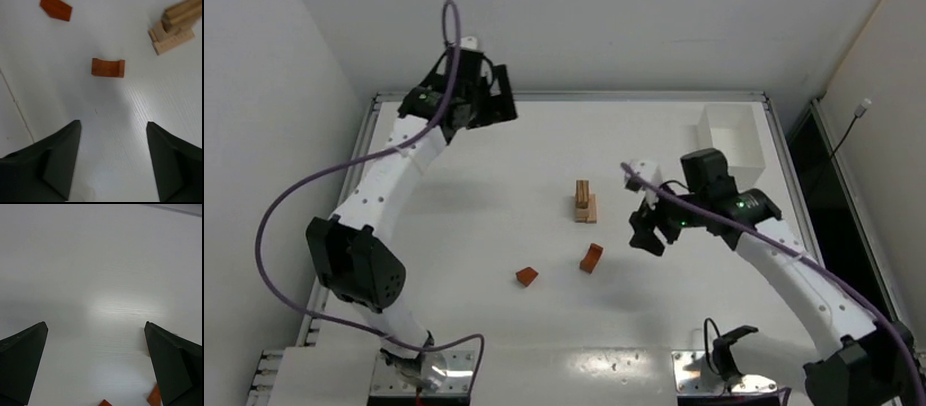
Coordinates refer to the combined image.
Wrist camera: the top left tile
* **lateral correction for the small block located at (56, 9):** left
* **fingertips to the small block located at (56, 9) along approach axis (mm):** 259
